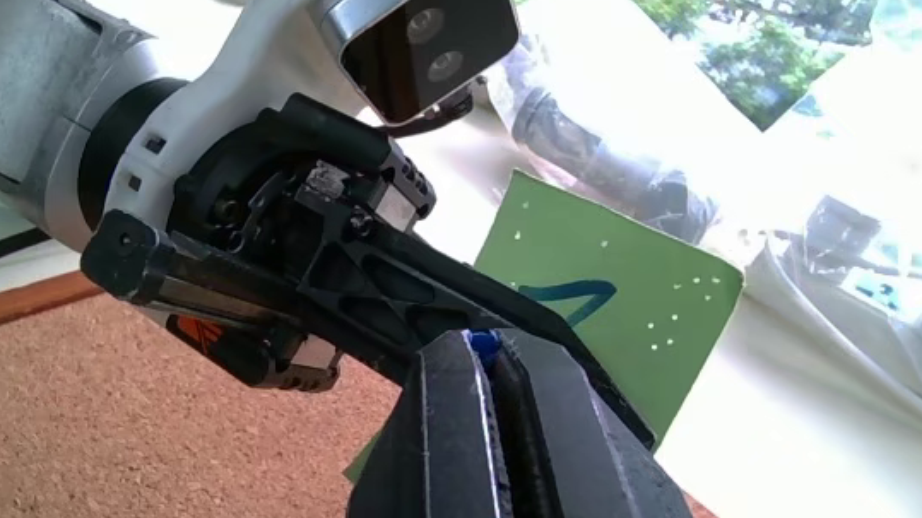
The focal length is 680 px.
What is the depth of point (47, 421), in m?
0.247
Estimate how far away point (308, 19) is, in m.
0.144
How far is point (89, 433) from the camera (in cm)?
24.7
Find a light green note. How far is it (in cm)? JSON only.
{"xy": [609, 303], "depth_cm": 14.0}
